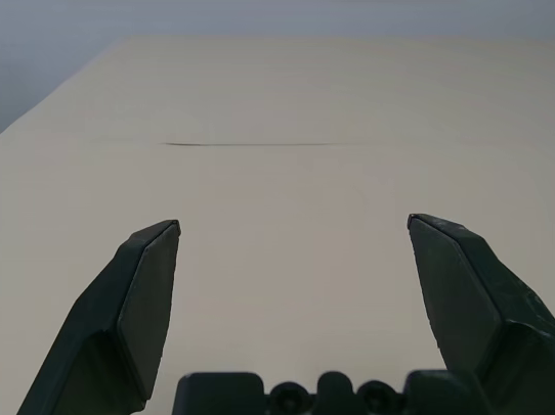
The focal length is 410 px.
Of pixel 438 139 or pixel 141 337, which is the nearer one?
pixel 141 337

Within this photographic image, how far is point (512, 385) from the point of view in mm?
75

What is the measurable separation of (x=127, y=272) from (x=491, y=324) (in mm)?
77

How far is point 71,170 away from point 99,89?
0.233 m

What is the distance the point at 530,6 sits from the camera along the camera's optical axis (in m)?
0.813

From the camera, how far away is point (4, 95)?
3.109ft

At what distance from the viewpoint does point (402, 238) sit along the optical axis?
28.1 centimetres

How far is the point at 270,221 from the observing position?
291 mm

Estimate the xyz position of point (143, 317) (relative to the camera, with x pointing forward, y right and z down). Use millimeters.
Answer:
(94, -32, 26)

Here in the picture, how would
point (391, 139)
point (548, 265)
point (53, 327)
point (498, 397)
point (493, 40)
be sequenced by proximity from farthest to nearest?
1. point (493, 40)
2. point (391, 139)
3. point (548, 265)
4. point (53, 327)
5. point (498, 397)

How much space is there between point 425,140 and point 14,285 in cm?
38.4

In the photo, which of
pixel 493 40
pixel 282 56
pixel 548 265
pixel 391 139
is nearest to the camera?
pixel 548 265

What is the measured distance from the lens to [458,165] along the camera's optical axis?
382mm

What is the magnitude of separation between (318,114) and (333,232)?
0.766 feet

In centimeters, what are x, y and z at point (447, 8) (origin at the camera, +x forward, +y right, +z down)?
(81.2, 33.7, -39.4)

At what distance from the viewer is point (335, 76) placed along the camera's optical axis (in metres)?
0.613

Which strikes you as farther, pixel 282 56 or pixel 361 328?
pixel 282 56

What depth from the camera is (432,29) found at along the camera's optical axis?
2.735 feet

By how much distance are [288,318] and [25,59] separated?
0.978m

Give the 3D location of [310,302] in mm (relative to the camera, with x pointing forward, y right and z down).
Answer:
(226, 19, 53)

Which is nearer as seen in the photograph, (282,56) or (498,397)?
(498,397)

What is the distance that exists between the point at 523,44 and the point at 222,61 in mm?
613

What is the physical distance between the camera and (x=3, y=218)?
27.6cm
